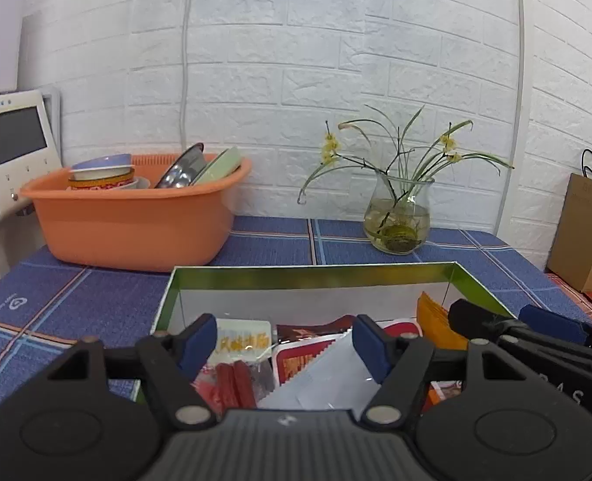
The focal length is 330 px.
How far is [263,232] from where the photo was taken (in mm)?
541

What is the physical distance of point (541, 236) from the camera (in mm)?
636

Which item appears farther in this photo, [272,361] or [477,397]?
[272,361]

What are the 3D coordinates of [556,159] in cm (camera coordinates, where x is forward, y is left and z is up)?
(55.9, -61.2, 18.9)

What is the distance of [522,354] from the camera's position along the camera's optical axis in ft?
0.312

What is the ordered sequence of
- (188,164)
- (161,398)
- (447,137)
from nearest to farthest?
(161,398) < (188,164) < (447,137)

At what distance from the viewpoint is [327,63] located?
19.96 inches

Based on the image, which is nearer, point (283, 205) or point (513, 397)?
point (513, 397)

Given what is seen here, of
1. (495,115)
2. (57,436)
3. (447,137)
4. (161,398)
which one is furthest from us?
(495,115)

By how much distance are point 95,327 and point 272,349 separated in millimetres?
200

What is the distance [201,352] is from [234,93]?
51.9 centimetres

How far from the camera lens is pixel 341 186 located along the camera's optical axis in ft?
1.959

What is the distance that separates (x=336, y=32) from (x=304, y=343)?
1.678 ft

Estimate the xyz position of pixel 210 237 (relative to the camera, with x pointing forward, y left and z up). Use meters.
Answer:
(0.396, 0.106, 0.004)

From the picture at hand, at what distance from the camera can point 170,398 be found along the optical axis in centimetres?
6.3

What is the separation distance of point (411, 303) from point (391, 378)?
0.873 ft

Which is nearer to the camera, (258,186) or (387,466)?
(387,466)

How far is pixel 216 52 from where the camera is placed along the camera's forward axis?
1.625ft

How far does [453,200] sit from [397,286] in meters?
0.392

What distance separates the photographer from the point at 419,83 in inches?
20.37

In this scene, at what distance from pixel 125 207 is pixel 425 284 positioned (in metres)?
0.333

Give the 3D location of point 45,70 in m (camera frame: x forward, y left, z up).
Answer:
(0.473, 0.541, 0.370)

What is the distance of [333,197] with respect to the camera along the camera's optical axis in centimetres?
60.5
